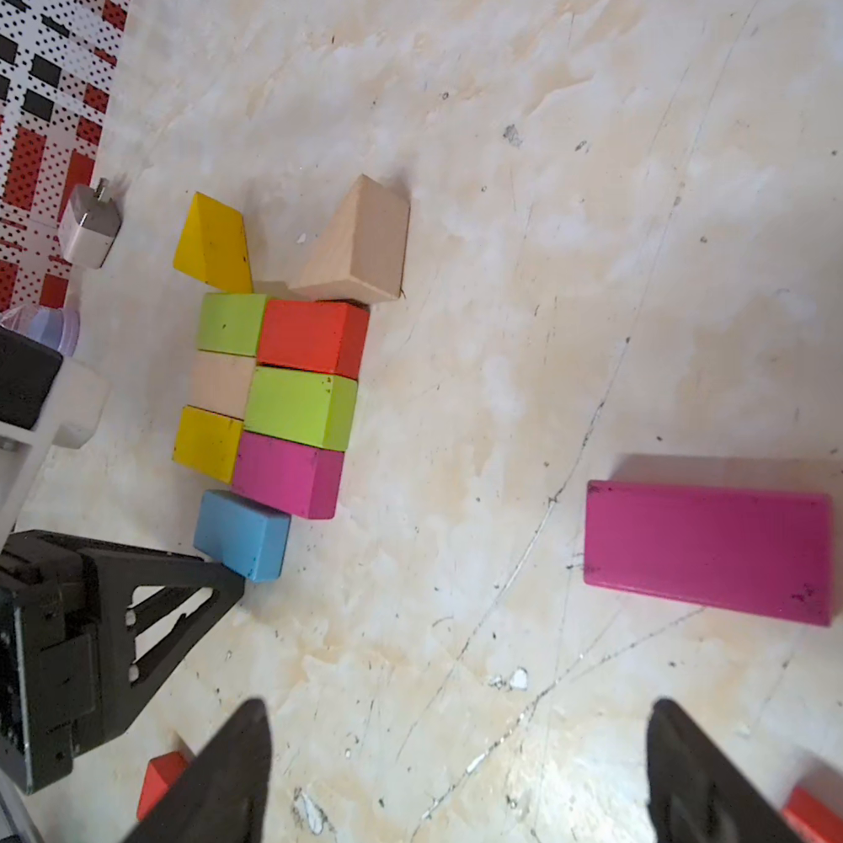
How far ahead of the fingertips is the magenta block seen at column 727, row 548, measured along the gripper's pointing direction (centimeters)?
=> 5.1
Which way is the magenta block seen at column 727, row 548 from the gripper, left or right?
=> right
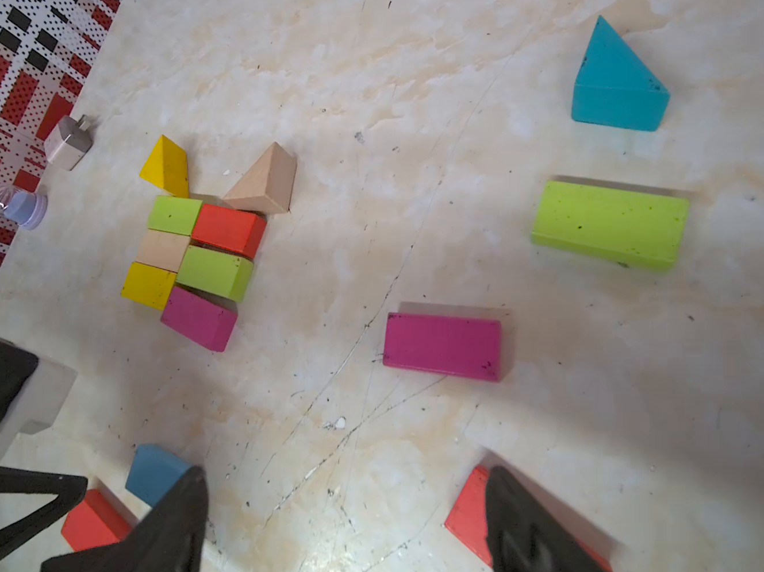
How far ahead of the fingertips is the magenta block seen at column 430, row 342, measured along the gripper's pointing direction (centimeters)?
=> 10.7
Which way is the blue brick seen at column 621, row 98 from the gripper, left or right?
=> right
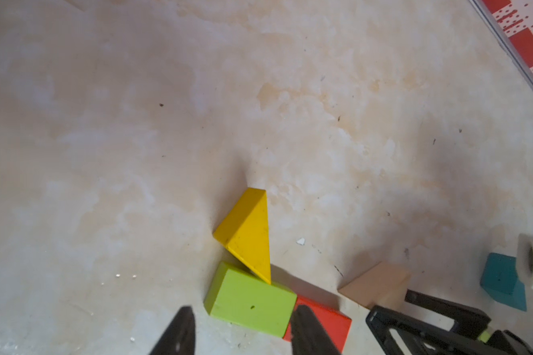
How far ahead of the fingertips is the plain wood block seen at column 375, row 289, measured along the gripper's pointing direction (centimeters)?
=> 9.3
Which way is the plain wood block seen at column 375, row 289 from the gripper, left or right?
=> right
